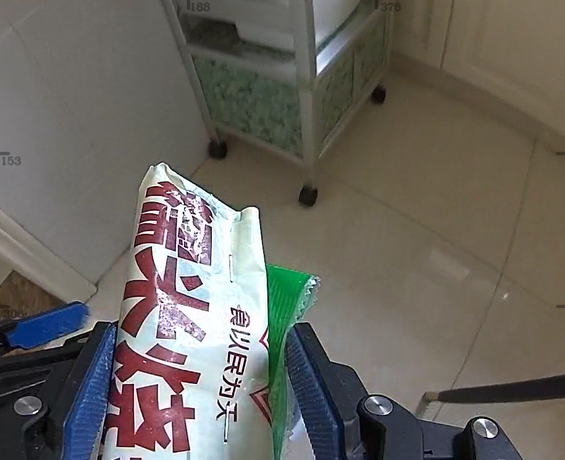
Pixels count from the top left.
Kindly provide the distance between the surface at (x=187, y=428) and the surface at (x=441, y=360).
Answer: 0.65m
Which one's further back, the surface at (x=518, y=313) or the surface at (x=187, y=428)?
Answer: the surface at (x=518, y=313)
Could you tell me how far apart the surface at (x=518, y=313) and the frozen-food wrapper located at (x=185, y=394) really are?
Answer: 0.76m
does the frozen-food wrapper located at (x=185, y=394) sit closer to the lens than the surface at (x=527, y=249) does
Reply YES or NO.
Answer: YES
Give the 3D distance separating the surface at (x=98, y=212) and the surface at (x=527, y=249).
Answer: 0.92m
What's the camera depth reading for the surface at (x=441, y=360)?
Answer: 0.63m
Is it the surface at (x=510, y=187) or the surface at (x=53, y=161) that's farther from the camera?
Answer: the surface at (x=510, y=187)
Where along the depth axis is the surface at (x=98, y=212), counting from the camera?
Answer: 0.71m
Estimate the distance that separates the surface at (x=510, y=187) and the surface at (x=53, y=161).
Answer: 0.96m
